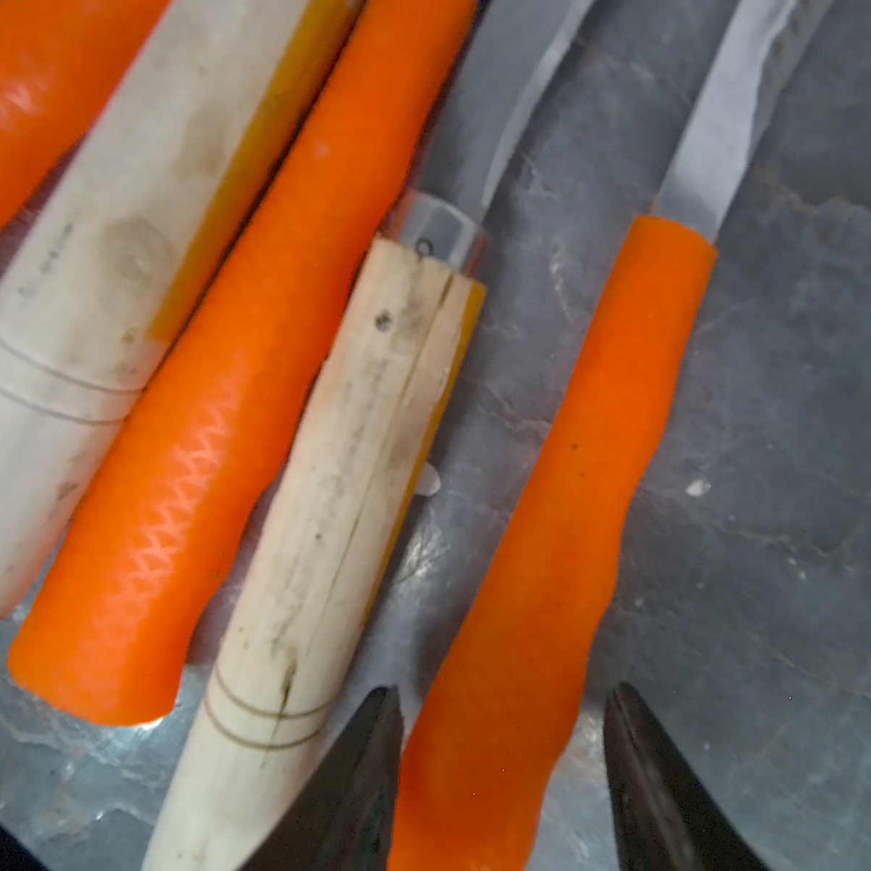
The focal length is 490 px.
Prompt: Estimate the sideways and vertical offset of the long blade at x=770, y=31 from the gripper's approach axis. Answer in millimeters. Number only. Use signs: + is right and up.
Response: +45, +108

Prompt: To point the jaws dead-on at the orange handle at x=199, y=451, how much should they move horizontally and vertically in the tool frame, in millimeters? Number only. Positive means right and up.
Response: -56, +45

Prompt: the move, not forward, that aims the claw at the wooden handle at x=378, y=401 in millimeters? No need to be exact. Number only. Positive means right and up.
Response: -22, +56

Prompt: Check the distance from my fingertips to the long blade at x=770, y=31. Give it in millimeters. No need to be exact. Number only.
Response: 125

